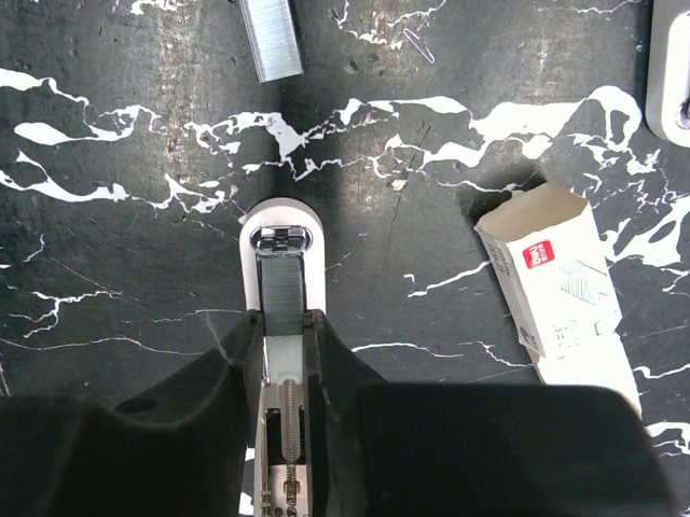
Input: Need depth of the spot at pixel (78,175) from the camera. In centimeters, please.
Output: 14.0 cm or so.
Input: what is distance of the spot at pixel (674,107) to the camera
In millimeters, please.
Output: Maybe 139 mm.
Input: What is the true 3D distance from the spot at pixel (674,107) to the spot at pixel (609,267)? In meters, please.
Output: About 0.058 m, straight-line.
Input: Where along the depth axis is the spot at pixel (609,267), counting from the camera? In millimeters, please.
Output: I'd say 175 mm.
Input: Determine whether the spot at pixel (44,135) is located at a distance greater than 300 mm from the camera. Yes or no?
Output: no
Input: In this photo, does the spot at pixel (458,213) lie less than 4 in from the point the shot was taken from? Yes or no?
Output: no
